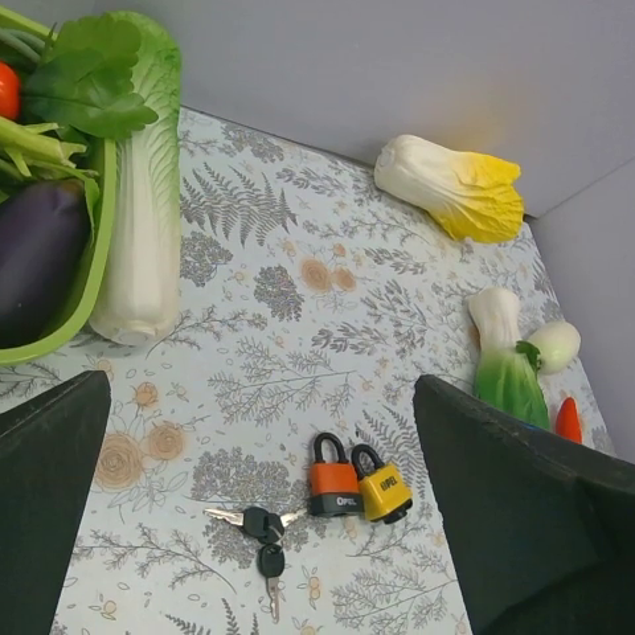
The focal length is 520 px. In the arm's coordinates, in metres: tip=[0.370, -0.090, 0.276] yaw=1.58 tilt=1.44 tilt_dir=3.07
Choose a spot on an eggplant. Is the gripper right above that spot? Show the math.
Eggplant: pixel (5, 262)
Spot straight below the gripper: (54, 520)
Gap right in the image ~ -0.073 m
Gap up in the image ~ 0.127 m
Image right, in the arm's axes = (cos(yaw), sin(yaw)) = (cos(1.58), sin(1.58)) = (-0.009, 1.000)
Image up, in the arm's axes = (-sin(yaw), cos(yaw)) = (-1.000, -0.009)
Move = gap right * image right + gap up * image up = -0.073 * (-0.009, 1.000) + 0.127 * (-1.000, -0.009) = (-0.126, -0.074) m
Goal = tip + move = (0.370, -0.090) + (-0.126, -0.074) = (0.244, -0.164) m
Distance to move = sqrt((-0.126)**2 + (-0.074)**2) = 0.146 m
Lined up (within 0.02 m)? 0.146 >= 0.02, so no
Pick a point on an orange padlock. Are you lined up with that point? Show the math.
Orange padlock: pixel (332, 479)
Spot straight below the gripper: (54, 520)
Gap right in the image ~ 0.210 m
Gap up in the image ~ 0.050 m
Image right, in the arm's axes = (cos(yaw), sin(yaw)) = (cos(1.58), sin(1.58)) = (-0.009, 1.000)
Image up, in the arm's axes = (-sin(yaw), cos(yaw)) = (-1.000, -0.009)
Move = gap right * image right + gap up * image up = 0.210 * (-0.009, 1.000) + 0.050 * (-1.000, -0.009) = (-0.052, 0.210) m
Goal = tip + move = (0.370, -0.090) + (-0.052, 0.210) = (0.318, 0.120) m
Distance to move = sqrt((-0.052)**2 + 0.210**2) = 0.216 m
Lined up (within 0.02 m)? 0.216 >= 0.02, so no
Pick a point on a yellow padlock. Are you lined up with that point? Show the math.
Yellow padlock: pixel (382, 484)
Spot straight below the gripper: (54, 520)
Gap right in the image ~ 0.262 m
Gap up in the image ~ 0.051 m
Image right, in the arm's axes = (cos(yaw), sin(yaw)) = (cos(1.58), sin(1.58)) = (-0.009, 1.000)
Image up, in the arm's axes = (-sin(yaw), cos(yaw)) = (-1.000, -0.009)
Move = gap right * image right + gap up * image up = 0.262 * (-0.009, 1.000) + 0.051 * (-1.000, -0.009) = (-0.053, 0.262) m
Goal = tip + move = (0.370, -0.090) + (-0.053, 0.262) = (0.317, 0.172) m
Distance to move = sqrt((-0.053)**2 + 0.262**2) = 0.267 m
Lined up (within 0.02 m)? 0.267 >= 0.02, so no
